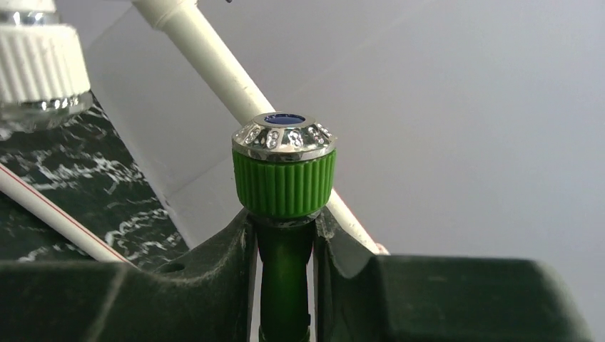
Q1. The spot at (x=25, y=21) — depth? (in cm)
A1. The spot at (x=25, y=21) sits about 9.2 cm away.

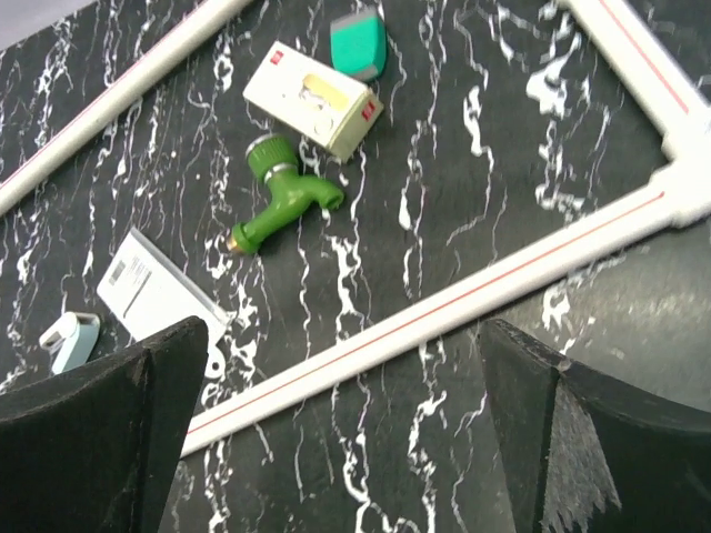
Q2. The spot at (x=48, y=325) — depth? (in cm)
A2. The spot at (x=48, y=325) sits about 54.0 cm away.

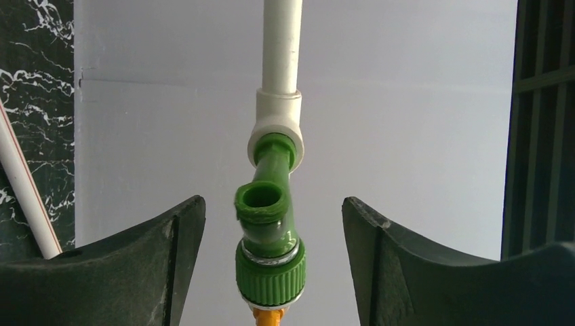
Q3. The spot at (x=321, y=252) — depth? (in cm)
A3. The spot at (x=321, y=252) sits about 67.1 cm away.

